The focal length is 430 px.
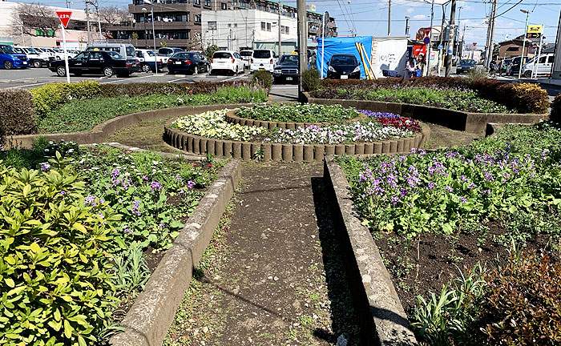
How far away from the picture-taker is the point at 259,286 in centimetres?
383

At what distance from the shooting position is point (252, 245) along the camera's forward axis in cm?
459

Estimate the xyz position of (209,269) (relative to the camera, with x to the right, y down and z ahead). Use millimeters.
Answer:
(-667, 908, 4035)

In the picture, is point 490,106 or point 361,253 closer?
point 361,253

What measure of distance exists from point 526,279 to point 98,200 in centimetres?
322

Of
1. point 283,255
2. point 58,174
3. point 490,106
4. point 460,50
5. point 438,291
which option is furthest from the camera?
point 460,50

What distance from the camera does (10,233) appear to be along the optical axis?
1940 mm

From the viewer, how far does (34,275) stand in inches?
82.0

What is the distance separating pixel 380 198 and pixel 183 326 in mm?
2232

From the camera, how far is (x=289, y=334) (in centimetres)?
320

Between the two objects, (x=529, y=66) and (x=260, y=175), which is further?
(x=529, y=66)

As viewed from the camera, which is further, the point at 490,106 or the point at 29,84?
the point at 29,84

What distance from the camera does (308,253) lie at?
443cm

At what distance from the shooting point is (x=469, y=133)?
35.3 ft

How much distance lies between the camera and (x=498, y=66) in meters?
62.5

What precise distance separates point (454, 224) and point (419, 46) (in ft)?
92.8

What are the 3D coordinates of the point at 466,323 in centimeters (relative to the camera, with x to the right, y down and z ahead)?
(101, 82, 235)

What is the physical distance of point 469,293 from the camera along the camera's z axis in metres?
2.16

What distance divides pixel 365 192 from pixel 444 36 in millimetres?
26199

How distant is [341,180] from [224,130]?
361 cm

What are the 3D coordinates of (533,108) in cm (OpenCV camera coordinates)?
(640, -163, 1087)

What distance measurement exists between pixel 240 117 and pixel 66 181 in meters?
7.25

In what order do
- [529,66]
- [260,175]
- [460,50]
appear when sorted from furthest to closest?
[460,50], [529,66], [260,175]
